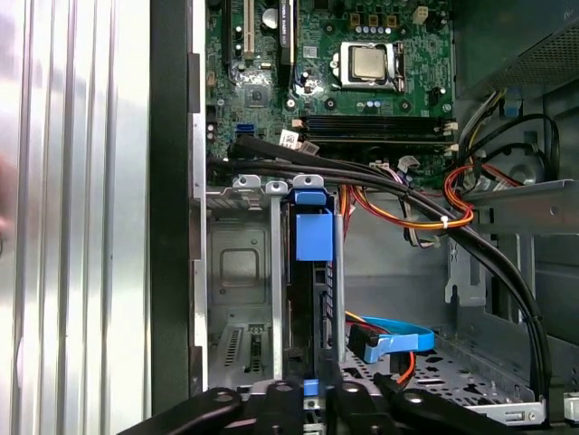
distant one of the disk at (x=312, y=271), pixel (x=80, y=416): Pixel (x=80, y=416).
pixel (x=422, y=256) depth from viewpoint: 14.5 inches.
sensor-to-pixel (x=523, y=217) distance: 10.4 inches.
range to pixel (x=292, y=64): 10.9 inches.
pixel (x=80, y=416) to pixel (x=106, y=89) straight line: 12.4 inches.
direct distance the disk at (x=312, y=271)–pixel (x=422, y=256): 8.1 inches.
3D dist pixel (x=474, y=329) to pixel (x=523, y=217): 4.8 inches.
